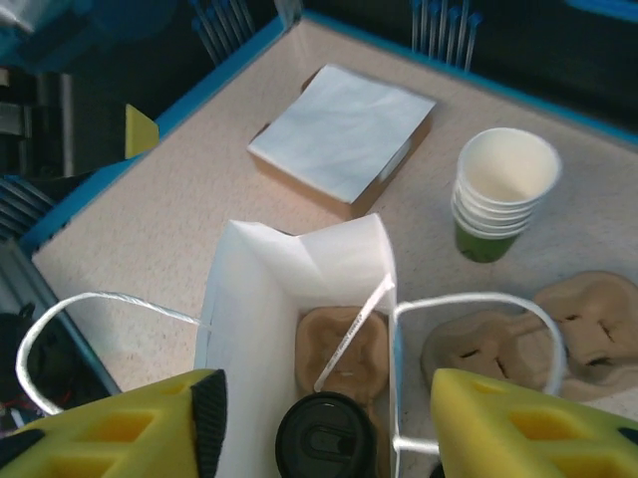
Prompt: What's the distance between pixel (484, 22) and the pulp tray at pixel (324, 344)?
Response: 53.2 cm

Prompt: Where along the depth axis is pixel (532, 229), counting from the camera?
Response: 51.1 cm

Prompt: Which is the more faraway one, the pulp tray at pixel (324, 344) or pixel (254, 56)?
Response: pixel (254, 56)

Prompt: Tell me the distance from the viewpoint to pixel (620, 49).
Response: 49.1 cm

Prompt: In three-dimensional space, how far apart are pixel (620, 49) and pixel (234, 209)?
Response: 57.0 cm

Prompt: Tell me how far into the scene pixel (484, 22) sits, measured from the camera.
Response: 58.7 cm

